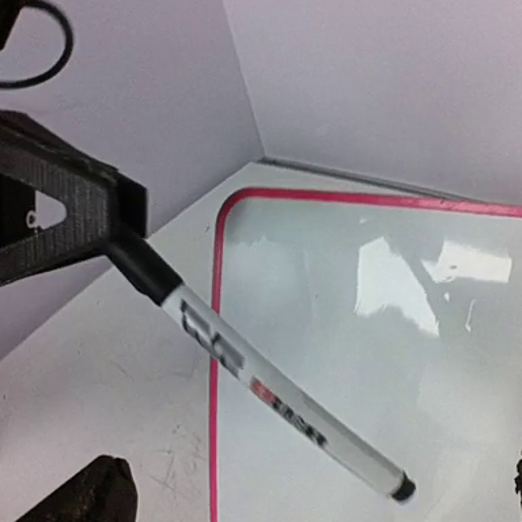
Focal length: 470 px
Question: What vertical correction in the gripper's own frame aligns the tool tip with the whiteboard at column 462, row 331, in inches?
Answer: Down by 1.9 inches.

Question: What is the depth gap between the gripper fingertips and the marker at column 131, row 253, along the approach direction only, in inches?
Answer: 2.1 inches.

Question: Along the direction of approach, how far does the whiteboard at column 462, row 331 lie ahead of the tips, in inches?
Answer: 4.9 inches.

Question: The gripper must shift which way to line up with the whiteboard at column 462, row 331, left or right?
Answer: Right.

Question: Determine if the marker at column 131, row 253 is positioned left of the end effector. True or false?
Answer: True.

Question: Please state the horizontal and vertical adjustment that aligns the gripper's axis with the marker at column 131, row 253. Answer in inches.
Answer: Left by 2.3 inches; up by 1.2 inches.

